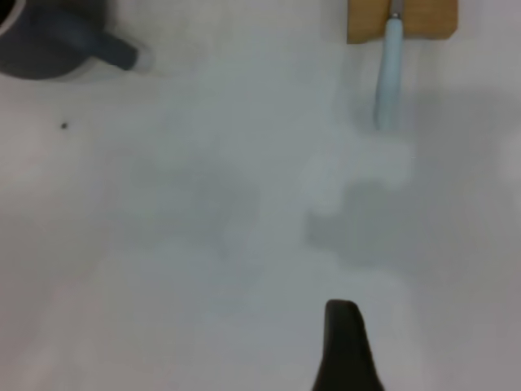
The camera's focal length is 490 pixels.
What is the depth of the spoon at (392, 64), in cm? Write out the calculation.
Real size ≈ 1.2 cm
Opposite edges: (381, 63), (402, 66)
Apparent size = √((402 − 381)² + (66 − 63)²) = 21 px
Depth = focal length × real size / apparent size = 490 × 1.2 / 21 = 28.0 cm
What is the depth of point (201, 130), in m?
0.353
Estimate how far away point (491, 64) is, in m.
0.323
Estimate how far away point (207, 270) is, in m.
0.362
